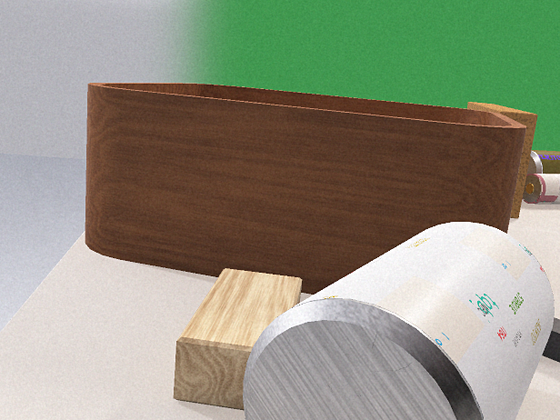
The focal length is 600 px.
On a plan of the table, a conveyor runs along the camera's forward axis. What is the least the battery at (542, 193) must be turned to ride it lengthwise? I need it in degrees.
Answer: around 69°
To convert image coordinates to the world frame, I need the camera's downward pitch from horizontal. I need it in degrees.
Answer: around 13°
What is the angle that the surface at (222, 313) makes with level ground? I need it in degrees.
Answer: around 0°
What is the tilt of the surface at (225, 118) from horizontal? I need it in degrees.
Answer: around 90°
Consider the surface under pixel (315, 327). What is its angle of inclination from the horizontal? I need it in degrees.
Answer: around 90°
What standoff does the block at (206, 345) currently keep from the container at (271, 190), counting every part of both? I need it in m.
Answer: around 0.044 meters
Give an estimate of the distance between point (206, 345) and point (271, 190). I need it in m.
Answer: around 0.131 meters
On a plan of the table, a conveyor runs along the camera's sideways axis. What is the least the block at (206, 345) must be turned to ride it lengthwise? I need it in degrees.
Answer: around 83°
